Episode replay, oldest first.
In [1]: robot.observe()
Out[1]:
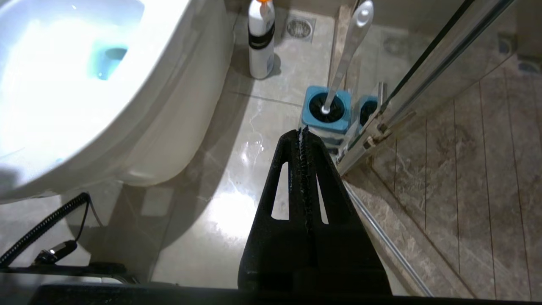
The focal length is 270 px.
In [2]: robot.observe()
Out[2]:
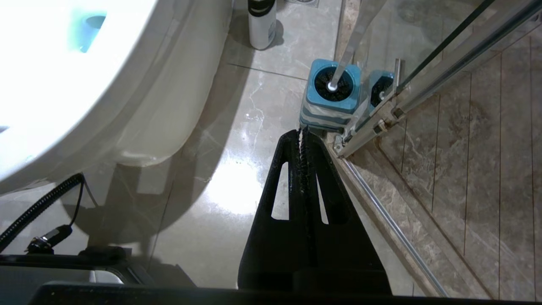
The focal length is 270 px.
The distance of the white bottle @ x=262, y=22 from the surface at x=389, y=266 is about 646 millimetres.
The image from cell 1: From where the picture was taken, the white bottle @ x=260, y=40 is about 669 millimetres away.
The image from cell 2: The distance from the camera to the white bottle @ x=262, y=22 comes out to 647 millimetres.
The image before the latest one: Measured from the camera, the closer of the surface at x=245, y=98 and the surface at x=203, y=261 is the surface at x=203, y=261.
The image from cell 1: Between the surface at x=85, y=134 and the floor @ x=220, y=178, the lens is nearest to the surface at x=85, y=134.
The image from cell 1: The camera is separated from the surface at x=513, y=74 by 861 millimetres.
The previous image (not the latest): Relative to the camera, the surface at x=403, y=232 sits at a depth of 634 millimetres.
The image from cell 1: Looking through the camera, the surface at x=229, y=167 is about 719 millimetres away.
